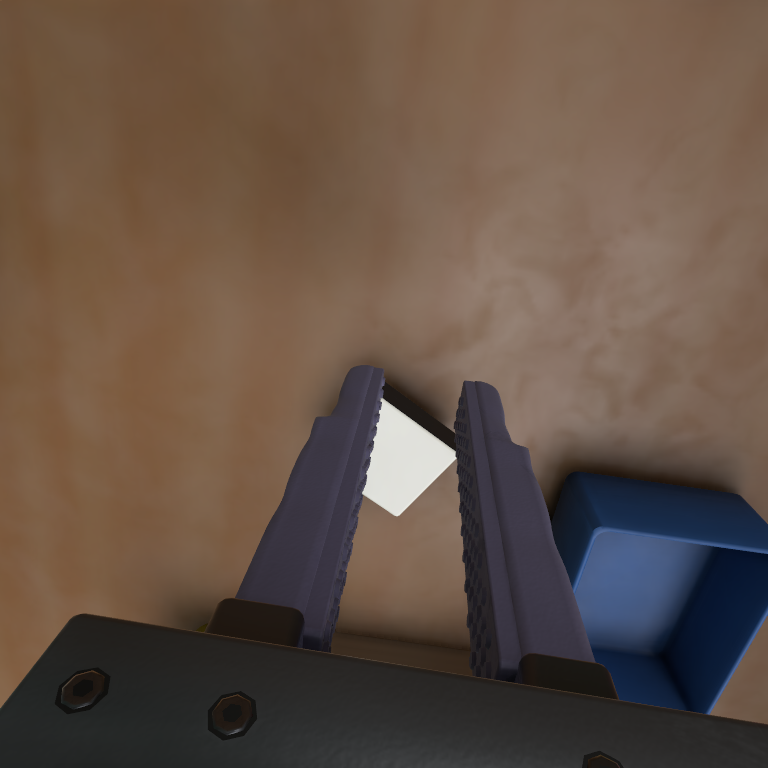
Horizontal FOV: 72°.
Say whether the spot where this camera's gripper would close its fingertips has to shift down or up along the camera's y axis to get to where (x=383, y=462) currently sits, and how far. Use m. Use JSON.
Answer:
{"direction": "down", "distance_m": 0.035}

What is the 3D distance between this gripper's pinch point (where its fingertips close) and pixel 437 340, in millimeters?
103

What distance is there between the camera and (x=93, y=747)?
4.8cm

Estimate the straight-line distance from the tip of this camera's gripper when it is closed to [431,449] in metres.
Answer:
0.091

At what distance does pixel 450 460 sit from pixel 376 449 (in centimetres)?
3.7

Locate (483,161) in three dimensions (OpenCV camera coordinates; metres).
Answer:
(0.044, -0.099, 0.232)

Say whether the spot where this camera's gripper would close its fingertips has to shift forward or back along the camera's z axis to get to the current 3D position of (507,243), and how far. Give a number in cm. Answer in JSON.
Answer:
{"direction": "forward", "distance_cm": 7.8}

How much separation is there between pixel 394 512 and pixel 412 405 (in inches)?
2.24

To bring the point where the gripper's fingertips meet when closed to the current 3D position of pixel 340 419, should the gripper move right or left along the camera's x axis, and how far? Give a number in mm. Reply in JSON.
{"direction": "left", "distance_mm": 22}

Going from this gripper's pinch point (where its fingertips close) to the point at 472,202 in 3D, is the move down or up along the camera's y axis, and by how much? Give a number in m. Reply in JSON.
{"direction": "up", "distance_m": 0.087}

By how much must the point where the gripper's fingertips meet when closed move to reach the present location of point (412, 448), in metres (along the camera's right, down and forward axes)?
(0.002, 0.027, 0.087)

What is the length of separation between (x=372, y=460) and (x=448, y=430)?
0.140ft

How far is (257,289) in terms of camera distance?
0.856 ft

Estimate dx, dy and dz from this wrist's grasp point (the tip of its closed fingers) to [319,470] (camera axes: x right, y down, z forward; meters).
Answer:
(-0.025, 0.014, -0.059)

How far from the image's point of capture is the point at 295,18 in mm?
214

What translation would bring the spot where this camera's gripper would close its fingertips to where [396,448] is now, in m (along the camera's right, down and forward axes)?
(-0.006, 0.027, 0.087)

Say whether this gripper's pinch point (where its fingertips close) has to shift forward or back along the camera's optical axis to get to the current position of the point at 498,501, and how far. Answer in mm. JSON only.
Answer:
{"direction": "back", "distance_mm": 62}

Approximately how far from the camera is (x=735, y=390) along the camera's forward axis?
26.8 centimetres

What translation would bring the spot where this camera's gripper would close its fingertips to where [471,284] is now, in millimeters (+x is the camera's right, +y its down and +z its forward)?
(31, -53, 86)

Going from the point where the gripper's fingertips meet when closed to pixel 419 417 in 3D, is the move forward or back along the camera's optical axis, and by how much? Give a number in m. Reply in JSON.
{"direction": "forward", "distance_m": 0.089}
